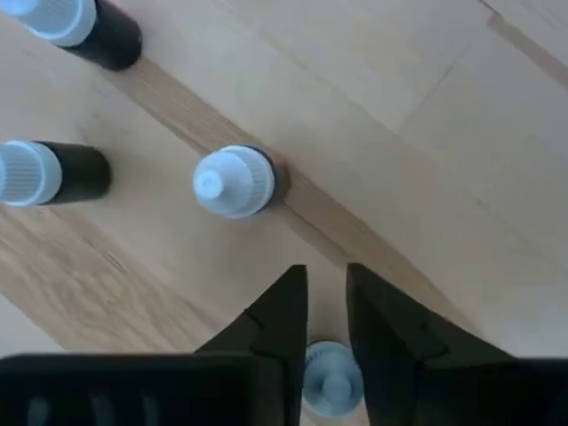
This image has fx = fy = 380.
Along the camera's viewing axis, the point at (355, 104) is 0.119 m out.
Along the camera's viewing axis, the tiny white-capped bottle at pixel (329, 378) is 0.082 m out.
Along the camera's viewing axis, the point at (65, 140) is 0.140 m out.
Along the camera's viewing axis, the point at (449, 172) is 0.116 m out.
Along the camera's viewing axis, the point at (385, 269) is 0.122 m out.
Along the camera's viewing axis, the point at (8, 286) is 0.151 m out.
